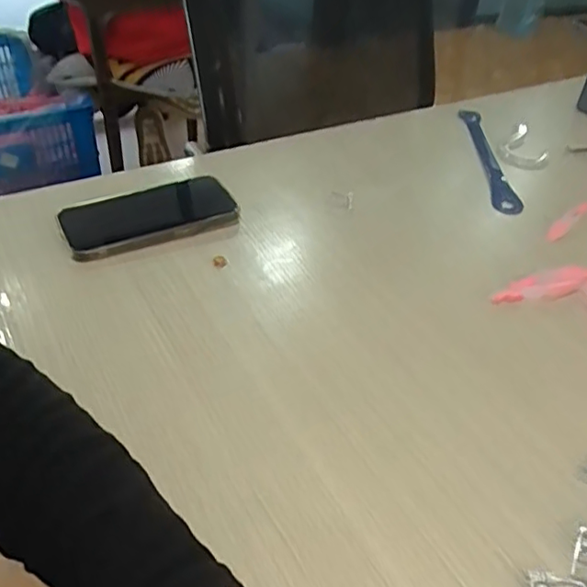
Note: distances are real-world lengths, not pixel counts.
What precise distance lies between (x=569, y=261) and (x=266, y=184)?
0.889 feet

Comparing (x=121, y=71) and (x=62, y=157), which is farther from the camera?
(x=62, y=157)

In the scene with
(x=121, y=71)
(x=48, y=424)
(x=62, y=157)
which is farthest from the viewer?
(x=62, y=157)

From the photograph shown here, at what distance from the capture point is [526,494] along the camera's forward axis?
0.336 meters

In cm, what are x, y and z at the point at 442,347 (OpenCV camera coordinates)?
(10.4, 3.8, 41.1)

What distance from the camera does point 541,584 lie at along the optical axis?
29.0 centimetres

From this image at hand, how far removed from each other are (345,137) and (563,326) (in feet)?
0.875

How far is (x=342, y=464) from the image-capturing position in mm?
342

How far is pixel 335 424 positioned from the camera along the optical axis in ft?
1.179

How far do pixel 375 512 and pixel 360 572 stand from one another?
33mm

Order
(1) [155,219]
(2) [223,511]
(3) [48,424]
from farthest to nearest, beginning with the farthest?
(1) [155,219], (2) [223,511], (3) [48,424]

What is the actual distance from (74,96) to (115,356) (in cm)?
102.1

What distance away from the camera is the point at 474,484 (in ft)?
1.103

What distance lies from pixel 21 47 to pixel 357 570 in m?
1.270

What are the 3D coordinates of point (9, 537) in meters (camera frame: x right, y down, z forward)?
(-0.132, 0.114, 0.279)

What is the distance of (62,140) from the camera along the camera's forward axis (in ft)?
4.175

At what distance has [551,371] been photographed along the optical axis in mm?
404

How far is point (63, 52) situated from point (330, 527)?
1126 millimetres

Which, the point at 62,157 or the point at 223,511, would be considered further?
the point at 62,157

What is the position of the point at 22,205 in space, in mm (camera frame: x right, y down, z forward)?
(-225, -73, 490)

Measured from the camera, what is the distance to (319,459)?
0.345 metres

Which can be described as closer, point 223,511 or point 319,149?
point 223,511

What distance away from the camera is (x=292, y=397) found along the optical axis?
0.375m
